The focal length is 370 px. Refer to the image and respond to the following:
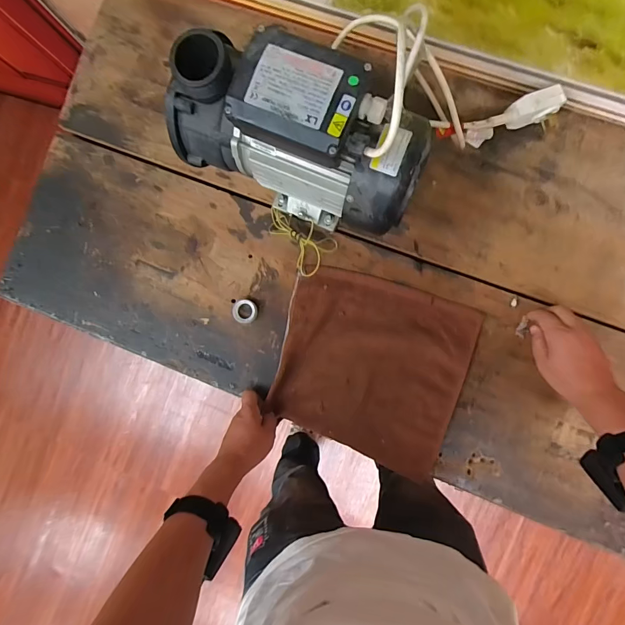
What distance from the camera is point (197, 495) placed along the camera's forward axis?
42.9cm

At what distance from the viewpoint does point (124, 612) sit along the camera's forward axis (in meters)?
0.313

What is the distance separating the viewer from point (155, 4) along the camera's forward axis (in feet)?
2.104

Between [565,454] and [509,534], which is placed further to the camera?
[509,534]

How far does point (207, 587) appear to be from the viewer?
1397 mm

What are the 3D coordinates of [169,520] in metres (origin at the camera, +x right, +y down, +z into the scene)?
(-0.161, 0.236, 0.406)

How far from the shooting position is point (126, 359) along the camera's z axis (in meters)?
1.469

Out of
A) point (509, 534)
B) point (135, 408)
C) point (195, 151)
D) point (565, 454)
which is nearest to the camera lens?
point (195, 151)

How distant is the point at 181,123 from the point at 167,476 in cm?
141.2

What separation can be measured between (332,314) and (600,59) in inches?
18.63

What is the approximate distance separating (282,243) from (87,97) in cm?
42.1

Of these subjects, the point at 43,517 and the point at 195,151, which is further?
the point at 43,517

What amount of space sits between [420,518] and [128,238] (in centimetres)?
73.5

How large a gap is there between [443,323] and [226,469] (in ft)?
1.231

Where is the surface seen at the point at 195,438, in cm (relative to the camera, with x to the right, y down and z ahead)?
(-45.5, 49.7, 141.4)

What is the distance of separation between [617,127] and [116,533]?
6.366ft

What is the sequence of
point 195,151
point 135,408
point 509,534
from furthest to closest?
point 135,408 > point 509,534 > point 195,151

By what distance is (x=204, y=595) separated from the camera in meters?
1.388

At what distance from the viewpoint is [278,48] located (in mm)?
355

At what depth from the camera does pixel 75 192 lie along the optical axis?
641 mm

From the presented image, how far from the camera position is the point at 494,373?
0.552m

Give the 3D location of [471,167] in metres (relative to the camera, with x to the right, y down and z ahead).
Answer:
(0.245, -0.221, 0.568)

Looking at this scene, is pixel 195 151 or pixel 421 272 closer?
pixel 195 151
